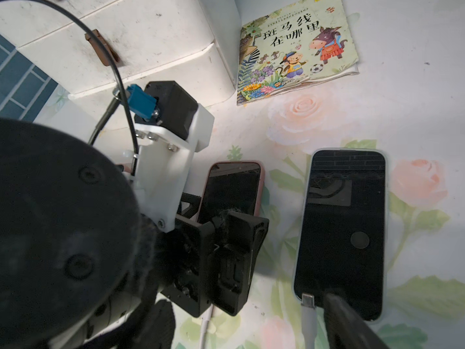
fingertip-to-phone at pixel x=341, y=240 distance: 14.1 cm
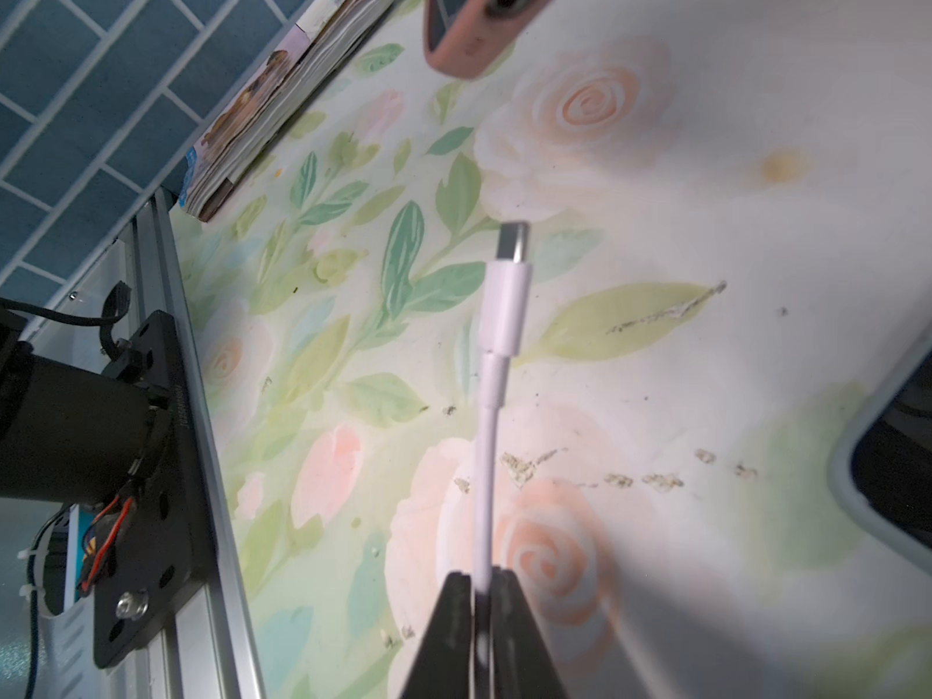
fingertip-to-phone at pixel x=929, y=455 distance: 10.3 cm
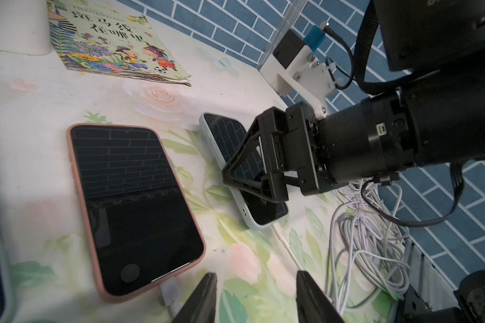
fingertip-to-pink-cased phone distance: 9.4 cm
